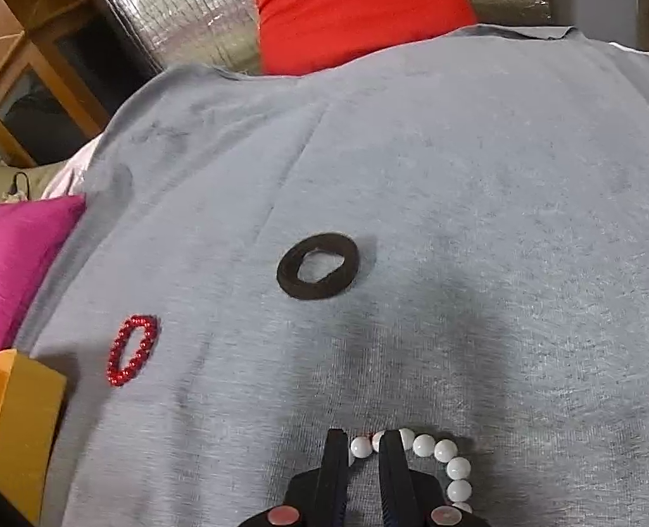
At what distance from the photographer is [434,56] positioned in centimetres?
44.2

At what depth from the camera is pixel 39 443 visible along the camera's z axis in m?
0.253

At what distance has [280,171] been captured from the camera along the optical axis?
1.183 ft

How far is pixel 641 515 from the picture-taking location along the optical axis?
0.090 metres

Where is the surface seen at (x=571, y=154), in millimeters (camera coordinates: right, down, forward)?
(170, -87, 230)

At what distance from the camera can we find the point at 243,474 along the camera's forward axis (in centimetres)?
17.4

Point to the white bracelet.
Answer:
(452, 468)

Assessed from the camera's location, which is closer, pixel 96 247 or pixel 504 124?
pixel 504 124

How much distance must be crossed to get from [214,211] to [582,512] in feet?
1.192

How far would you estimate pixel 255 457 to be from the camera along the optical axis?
0.584ft

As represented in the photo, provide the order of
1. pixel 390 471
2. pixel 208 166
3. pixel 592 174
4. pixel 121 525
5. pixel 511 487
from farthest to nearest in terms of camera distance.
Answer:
pixel 208 166 > pixel 592 174 > pixel 121 525 > pixel 511 487 > pixel 390 471

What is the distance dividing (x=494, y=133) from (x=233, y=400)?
267 mm

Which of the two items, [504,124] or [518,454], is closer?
[518,454]

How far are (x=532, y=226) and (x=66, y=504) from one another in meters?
0.391

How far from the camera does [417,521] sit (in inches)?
2.64

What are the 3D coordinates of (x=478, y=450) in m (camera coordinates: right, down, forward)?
(0.065, 0.076, 0.140)

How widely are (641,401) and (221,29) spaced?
107.3 cm

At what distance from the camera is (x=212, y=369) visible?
0.230 m
